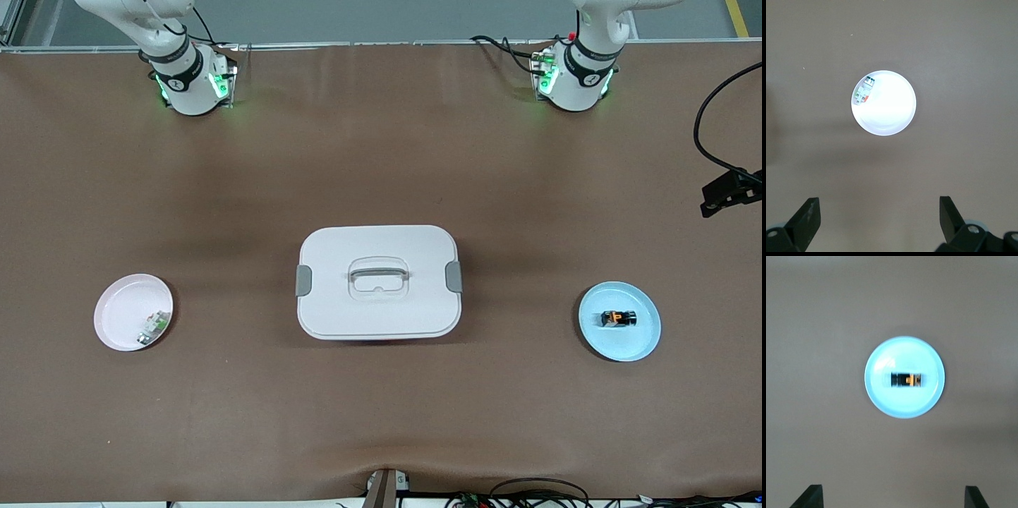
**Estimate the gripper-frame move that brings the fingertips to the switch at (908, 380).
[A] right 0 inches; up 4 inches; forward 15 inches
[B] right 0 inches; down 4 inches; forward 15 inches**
A

